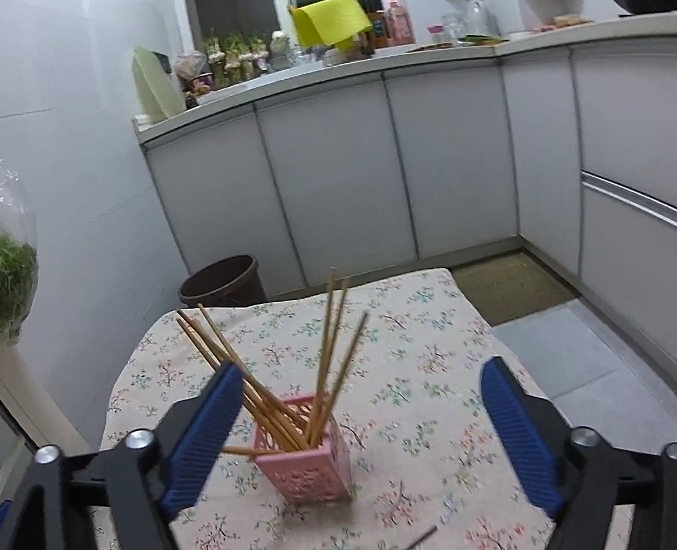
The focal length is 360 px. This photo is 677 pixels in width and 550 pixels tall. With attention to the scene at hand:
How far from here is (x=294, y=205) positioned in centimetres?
110.6

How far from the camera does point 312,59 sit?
1.413 metres

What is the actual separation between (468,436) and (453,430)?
0.062ft

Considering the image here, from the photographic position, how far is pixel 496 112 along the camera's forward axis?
996mm

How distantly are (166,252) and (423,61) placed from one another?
3.225ft

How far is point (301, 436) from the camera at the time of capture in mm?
308

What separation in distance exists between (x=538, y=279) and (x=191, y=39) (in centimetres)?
181.6

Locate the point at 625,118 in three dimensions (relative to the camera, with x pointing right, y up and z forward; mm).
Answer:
(572, 320, 504)

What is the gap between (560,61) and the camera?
2.076 ft

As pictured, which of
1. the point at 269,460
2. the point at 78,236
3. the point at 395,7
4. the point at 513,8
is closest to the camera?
the point at 269,460

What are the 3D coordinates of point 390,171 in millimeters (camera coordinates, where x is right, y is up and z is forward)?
(159, 319, 1076)

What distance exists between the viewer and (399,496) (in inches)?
11.81

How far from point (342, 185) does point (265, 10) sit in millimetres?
1052

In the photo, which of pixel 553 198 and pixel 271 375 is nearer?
pixel 271 375

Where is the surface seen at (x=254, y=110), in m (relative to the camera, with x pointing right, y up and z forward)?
(-0.255, 0.484, 0.971)

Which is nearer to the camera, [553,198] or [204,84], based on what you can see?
[553,198]

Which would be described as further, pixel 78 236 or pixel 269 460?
pixel 78 236

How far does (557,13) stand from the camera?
38.37 inches

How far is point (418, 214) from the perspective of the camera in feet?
3.753

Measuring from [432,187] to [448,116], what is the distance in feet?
0.776

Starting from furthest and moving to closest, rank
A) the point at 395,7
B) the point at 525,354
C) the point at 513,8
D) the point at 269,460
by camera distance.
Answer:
the point at 395,7 > the point at 513,8 > the point at 525,354 > the point at 269,460

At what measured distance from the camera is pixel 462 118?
100.5 cm

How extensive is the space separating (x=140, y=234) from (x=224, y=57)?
95.7cm
